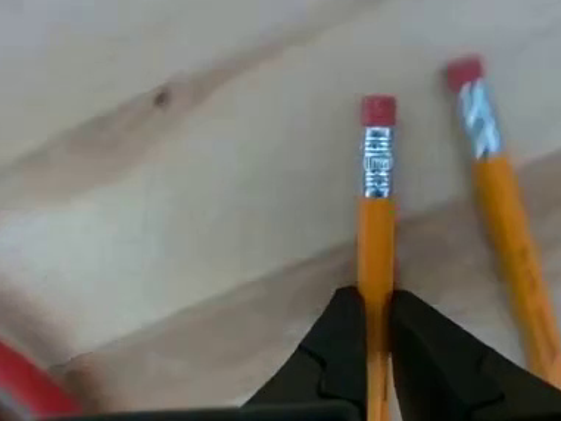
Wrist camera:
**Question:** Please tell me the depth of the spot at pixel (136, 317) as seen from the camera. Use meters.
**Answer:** About 0.093 meters.

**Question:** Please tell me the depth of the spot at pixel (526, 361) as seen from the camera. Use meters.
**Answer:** About 0.077 meters.

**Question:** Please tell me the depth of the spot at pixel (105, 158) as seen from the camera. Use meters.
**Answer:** About 0.090 meters.

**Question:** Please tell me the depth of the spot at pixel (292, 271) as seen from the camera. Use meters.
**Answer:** About 0.081 meters.

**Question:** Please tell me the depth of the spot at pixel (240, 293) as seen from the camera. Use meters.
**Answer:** About 0.084 meters.

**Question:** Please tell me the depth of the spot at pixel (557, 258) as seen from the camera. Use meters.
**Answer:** About 0.074 meters.

